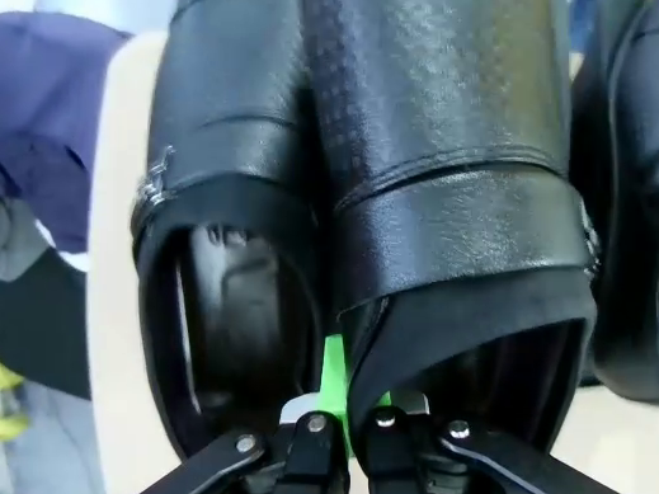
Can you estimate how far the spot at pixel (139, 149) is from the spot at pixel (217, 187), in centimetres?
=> 20.9 centimeters.
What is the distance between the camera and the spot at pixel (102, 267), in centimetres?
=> 31.1 centimeters.
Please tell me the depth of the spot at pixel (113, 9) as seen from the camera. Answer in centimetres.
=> 122.8 centimeters.
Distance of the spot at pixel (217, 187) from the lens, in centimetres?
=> 14.1 centimeters.
